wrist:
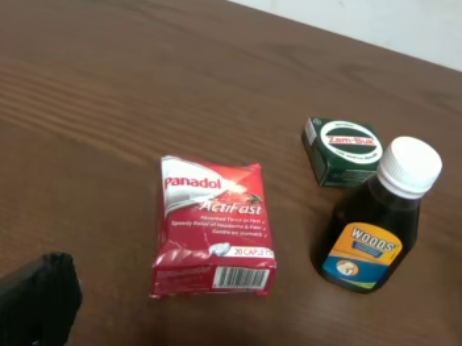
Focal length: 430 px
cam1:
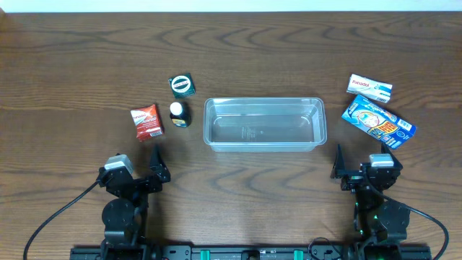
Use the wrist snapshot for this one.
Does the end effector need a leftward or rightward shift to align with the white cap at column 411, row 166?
right
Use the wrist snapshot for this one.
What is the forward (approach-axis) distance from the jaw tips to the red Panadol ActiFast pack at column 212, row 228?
0.126 metres
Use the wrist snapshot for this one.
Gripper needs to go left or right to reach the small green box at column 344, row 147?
right
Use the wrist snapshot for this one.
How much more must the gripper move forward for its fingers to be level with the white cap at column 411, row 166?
0.119 metres
